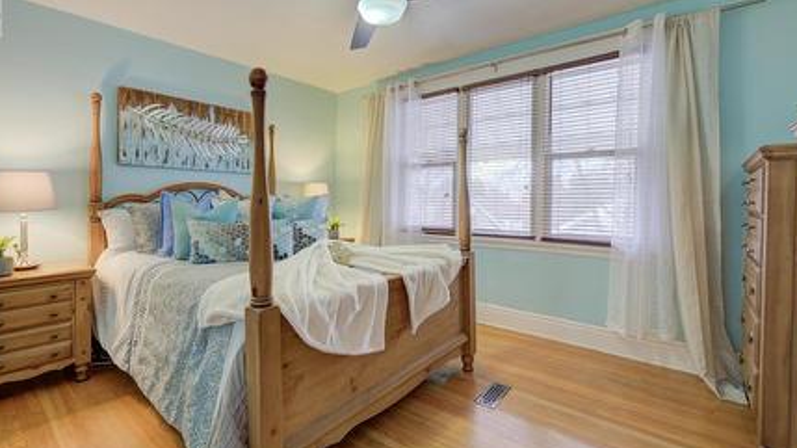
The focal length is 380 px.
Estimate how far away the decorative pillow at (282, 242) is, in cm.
261.1
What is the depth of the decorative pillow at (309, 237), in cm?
276.0
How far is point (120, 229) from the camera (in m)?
2.68
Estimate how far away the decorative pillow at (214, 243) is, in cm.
239.6
